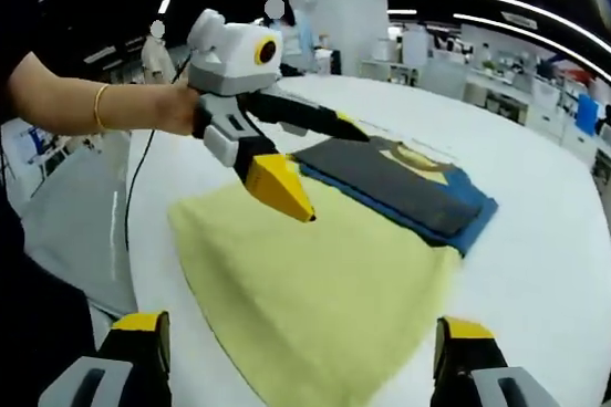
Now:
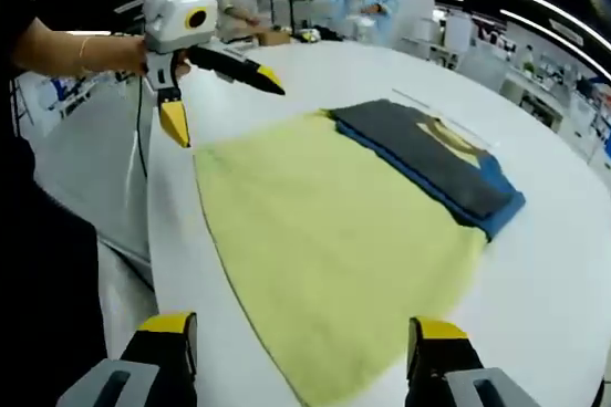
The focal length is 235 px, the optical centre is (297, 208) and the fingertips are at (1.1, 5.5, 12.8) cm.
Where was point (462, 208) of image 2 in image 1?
[431, 230]
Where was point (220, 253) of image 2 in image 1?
[201, 305]
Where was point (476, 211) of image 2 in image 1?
[446, 230]
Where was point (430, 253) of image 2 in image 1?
[402, 281]
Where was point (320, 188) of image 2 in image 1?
[289, 234]
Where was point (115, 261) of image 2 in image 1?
[107, 321]
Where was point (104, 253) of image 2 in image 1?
[96, 315]
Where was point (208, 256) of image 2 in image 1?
[189, 307]
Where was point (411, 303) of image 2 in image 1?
[389, 329]
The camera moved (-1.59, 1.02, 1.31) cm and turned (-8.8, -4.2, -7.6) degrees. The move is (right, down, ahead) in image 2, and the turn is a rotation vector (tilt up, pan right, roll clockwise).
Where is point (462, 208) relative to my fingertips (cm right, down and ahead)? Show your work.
Match in image 1: (431, 230)
Lens distortion: too large to triangulate
Depth by eye ≈ 22.3 cm
Right of the camera ≈ 18.9 cm
Down from the camera ≈ 0.0 cm
From the fingertips = (right, down, depth) - fingertips = (18.9, 0.0, 22.3) - (1.1, 5.5, 12.8) = (17.8, -5.5, 9.5) cm
Is that point where the fingertips would close? no
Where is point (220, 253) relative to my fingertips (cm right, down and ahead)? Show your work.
Match in image 1: (201, 305)
Lens distortion: too large to triangulate
Depth by eye ≈ 21.2 cm
Right of the camera ≈ -7.3 cm
Down from the camera ≈ 4.3 cm
From the fingertips = (right, down, depth) - fingertips = (-7.3, 4.3, 21.2) - (1.1, 5.5, 12.8) = (-8.4, -1.2, 8.4) cm
Is that point where the fingertips would close? no
